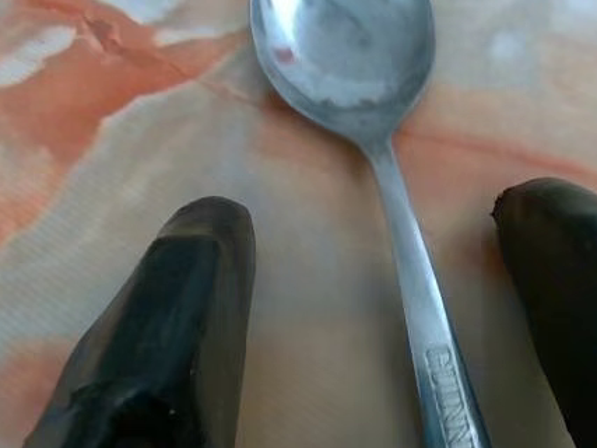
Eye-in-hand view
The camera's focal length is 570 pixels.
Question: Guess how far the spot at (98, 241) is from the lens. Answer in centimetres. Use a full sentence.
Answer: The spot at (98, 241) sits 12 cm from the camera.

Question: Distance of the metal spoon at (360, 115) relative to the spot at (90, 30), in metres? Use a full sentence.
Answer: From the spot at (90, 30) to the metal spoon at (360, 115) it is 0.08 m.

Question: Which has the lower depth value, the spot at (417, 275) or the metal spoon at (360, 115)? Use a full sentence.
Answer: Of the spot at (417, 275) and the metal spoon at (360, 115), the camera is closer to the spot at (417, 275).

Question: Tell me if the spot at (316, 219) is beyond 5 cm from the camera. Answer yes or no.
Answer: Yes.

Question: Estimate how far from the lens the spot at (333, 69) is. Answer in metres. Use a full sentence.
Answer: Seen from the camera, the spot at (333, 69) lies at a depth of 0.12 m.

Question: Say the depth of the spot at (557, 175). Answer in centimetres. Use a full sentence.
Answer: Relative to the camera, the spot at (557, 175) sits at a depth of 11 cm.

